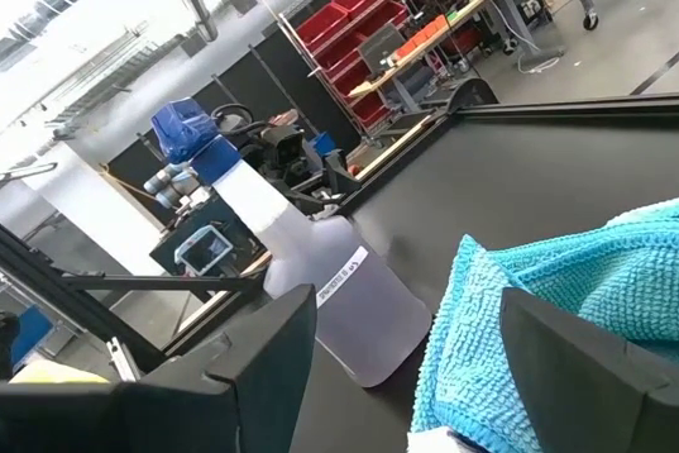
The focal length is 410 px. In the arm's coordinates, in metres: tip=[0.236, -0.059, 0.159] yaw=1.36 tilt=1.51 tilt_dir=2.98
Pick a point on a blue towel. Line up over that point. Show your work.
Blue towel: at (665, 276)
Spot straight below the gripper: (468, 362)
Offset right in the picture ≈ 0.061 m
Offset up in the picture ≈ 0.016 m
Picture right, in the arm's axes = (cos(yaw), sin(yaw)) = (cos(1.36), sin(1.36)) = (0.209, 0.978)
Picture up, in the arm's axes = (-sin(yaw), cos(yaw)) = (-0.978, 0.209)
Move = offset right × picture right + offset up × picture up = 0.061 × (0.209, 0.978) + 0.016 × (-0.978, 0.209) = (-0.003, 0.063) m
New position = tip + move = (0.236, -0.059) + (-0.003, 0.063) = (0.233, 0.004) m
Distance to move = √((-0.003)² + 0.063²) = 0.063 m
Lined up before the move (within 0.02 m)? 0.063 ≥ 0.02, so no
